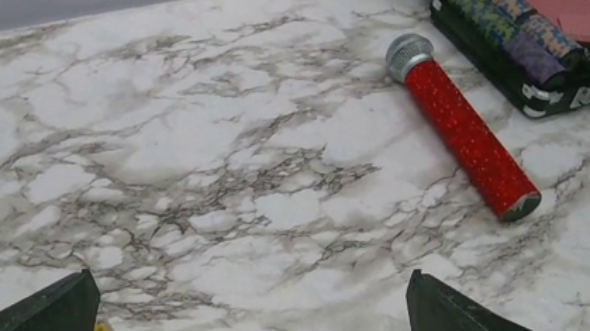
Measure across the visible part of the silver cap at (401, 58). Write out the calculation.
Actual size: about 4.9 cm
Endpoints: (388, 70), (426, 39)
Size in the image = sqrt((426 - 388)^2 + (70 - 39)^2) = 49 px
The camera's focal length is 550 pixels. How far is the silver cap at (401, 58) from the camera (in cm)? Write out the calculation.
Depth = focal length * actual size / size in the image = 550 * 4.9 / 49 = 55.0 cm
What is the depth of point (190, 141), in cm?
53.0
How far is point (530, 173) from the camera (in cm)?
52.5
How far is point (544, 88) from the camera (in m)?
0.553
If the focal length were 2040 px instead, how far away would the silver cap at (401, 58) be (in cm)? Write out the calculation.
Depth = focal length * actual size / size in the image = 2040 * 4.9 / 49 = 204.0 cm
